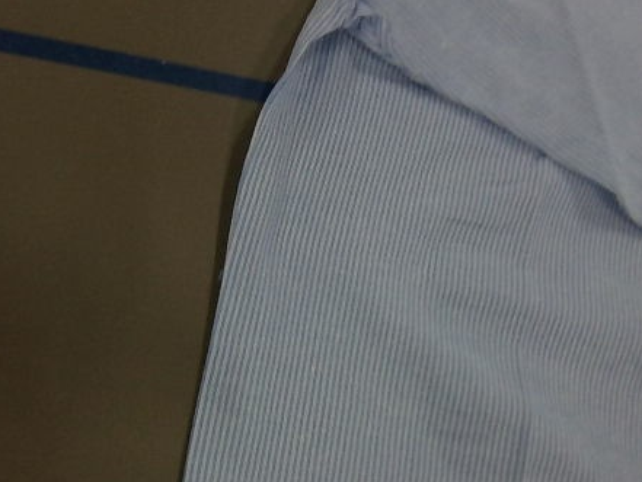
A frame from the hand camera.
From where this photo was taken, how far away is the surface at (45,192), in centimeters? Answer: 25.2 centimeters
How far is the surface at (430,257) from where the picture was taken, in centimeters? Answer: 28.4 centimeters
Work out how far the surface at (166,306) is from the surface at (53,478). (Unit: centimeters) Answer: 7.2 centimeters
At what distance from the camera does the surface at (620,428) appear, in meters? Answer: 0.283 meters
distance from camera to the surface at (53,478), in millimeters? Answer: 228 millimeters
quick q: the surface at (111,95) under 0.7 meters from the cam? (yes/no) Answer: Yes
